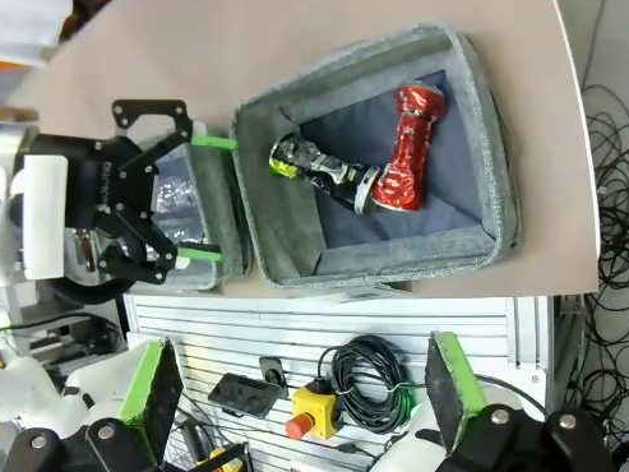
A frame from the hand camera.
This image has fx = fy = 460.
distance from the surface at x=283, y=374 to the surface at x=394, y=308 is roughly 0.292 meters
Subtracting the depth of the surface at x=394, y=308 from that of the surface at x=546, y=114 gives -0.307 meters.
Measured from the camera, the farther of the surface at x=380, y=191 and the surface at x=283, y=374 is the surface at x=283, y=374.
